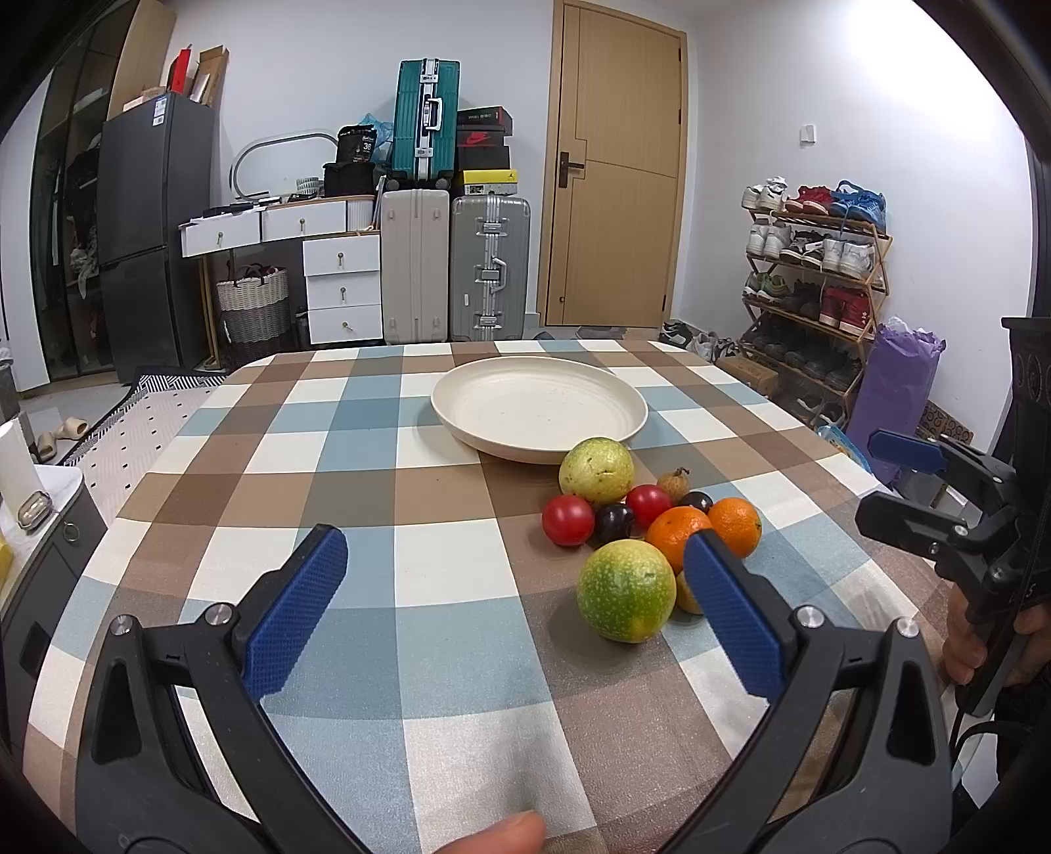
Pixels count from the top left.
the red fruit located at (567, 520) real width = 31 mm
3D dist the large green fruit located at (625, 588) to the red fruit located at (567, 520) = 71 mm
the plate camera range = 395 mm
